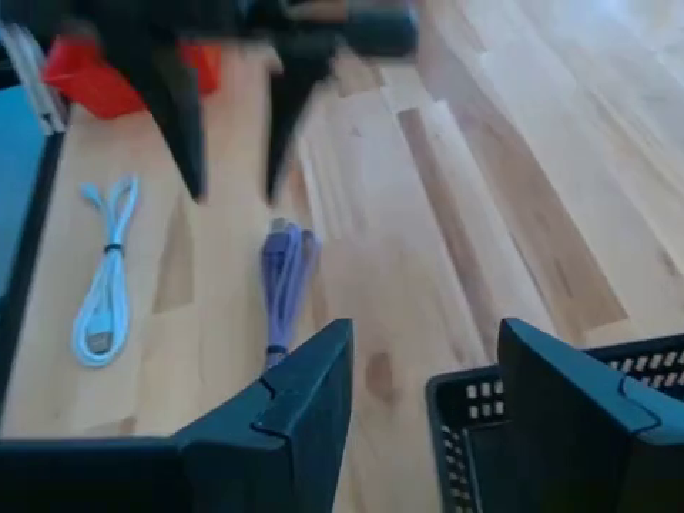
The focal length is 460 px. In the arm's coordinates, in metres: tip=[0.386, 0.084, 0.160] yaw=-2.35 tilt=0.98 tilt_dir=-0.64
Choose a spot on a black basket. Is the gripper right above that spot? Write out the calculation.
Black basket: pixel (488, 453)
Spot straight below the gripper: (472, 468)
Gap right in the image ≈ 0.009 m
Gap up in the image ≈ 0.007 m
Image right, in the arm's axes = (cos(yaw), sin(yaw)) = (cos(-2.35), sin(-2.35)) = (-0.703, -0.711)
Image up, in the arm's axes = (-sin(yaw), cos(yaw)) = (0.711, -0.703)
Move = gap right × image right + gap up × image up = 0.009 × (-0.703, -0.711) + 0.007 × (0.711, -0.703) = (-0.001, -0.011) m
Goal = tip + move = (0.386, 0.084) + (-0.001, -0.011) = (0.385, 0.073) m
Distance to move = √((-0.001)² + (-0.011)²) = 0.011 m
Lined up (within 0.02 m)? 0.011 < 0.02, so yes
